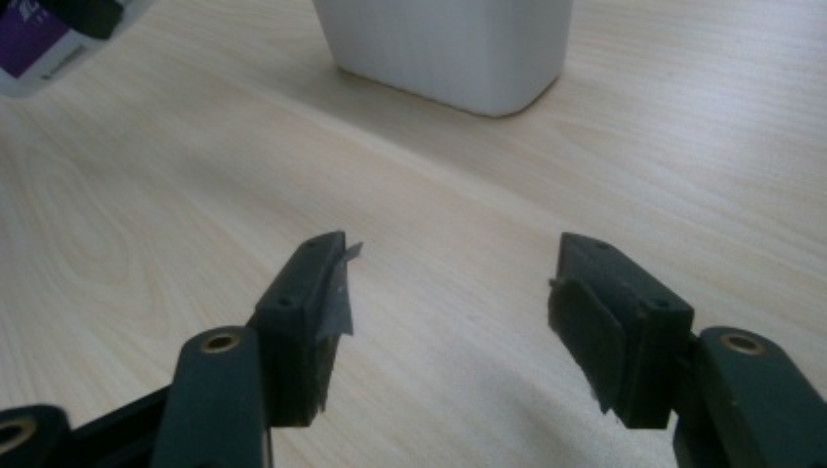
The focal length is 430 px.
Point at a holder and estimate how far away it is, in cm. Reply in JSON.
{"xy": [449, 49], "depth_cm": 20.7}
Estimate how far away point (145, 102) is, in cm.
30.4
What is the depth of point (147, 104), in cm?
30.1
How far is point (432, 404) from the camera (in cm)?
13.7
